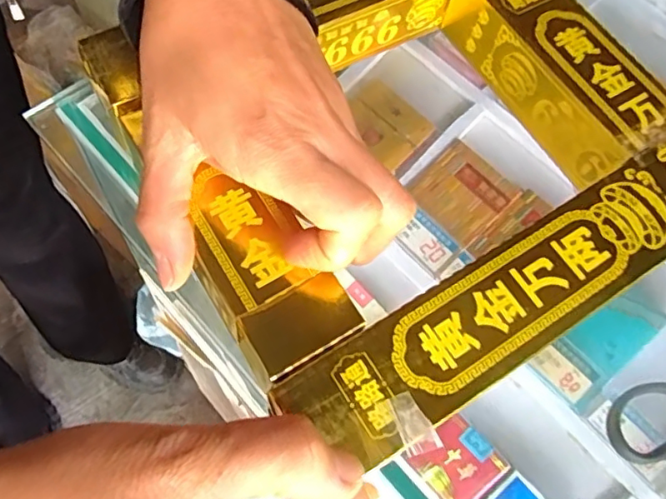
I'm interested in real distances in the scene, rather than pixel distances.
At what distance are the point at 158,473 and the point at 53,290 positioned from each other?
2.492 feet

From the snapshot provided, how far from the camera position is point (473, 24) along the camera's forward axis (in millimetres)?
314

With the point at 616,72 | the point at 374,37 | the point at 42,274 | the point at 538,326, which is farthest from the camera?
the point at 42,274

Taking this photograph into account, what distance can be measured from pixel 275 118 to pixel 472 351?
0.112 m

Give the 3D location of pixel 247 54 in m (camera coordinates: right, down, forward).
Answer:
(-0.031, -0.070, 0.203)

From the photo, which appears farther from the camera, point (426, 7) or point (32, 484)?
point (426, 7)

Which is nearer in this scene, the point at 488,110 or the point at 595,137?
the point at 595,137

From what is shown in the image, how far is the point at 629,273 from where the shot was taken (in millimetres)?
242

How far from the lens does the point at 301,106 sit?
20.4 cm

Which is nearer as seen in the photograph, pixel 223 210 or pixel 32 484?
pixel 32 484

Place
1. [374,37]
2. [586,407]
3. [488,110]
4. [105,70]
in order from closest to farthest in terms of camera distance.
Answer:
[105,70] < [374,37] < [586,407] < [488,110]

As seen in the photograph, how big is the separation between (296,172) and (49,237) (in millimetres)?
616

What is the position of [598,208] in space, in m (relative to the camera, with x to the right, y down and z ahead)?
(0.112, -0.018, 0.251)

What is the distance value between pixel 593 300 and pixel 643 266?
2.7cm

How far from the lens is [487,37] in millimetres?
309

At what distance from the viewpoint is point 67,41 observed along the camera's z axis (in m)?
0.965

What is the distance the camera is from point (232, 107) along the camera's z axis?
0.651ft

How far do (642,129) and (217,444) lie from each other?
23.4cm

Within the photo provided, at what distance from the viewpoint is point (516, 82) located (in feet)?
1.009

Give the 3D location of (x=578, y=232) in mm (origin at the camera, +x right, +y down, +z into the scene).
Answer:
(101, -7, 245)

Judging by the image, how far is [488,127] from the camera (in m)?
0.476

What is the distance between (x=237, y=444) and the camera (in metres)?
0.157

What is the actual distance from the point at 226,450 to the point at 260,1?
0.157 m
